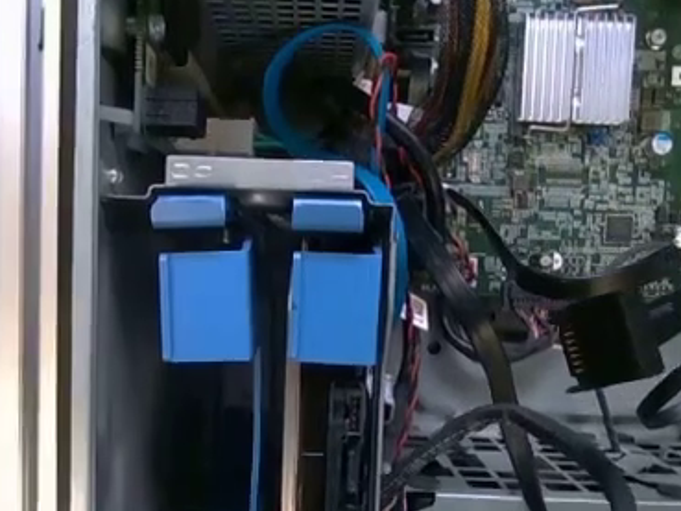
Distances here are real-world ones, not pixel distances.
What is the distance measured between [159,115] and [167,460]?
0.400 feet

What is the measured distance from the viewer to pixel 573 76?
0.305 m

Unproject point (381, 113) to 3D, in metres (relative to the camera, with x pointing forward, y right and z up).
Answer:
(0.225, 0.012, 0.042)

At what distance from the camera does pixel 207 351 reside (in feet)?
0.558

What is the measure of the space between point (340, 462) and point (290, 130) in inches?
4.41

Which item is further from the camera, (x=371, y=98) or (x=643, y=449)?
(x=643, y=449)

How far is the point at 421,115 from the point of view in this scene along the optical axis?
249 mm

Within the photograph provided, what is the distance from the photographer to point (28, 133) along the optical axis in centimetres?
33.1

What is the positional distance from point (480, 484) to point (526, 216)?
0.119 m

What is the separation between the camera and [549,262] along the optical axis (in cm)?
30.7

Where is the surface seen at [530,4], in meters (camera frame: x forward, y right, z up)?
(0.312, 0.076, 0.101)

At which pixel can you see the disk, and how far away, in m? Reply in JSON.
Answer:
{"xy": [344, 456], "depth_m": 0.177}

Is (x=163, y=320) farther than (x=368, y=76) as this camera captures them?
No

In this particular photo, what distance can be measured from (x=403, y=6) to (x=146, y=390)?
0.189m

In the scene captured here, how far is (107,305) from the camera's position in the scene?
174mm

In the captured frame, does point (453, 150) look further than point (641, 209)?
No

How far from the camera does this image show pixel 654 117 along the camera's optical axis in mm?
309

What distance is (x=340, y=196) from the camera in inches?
6.86
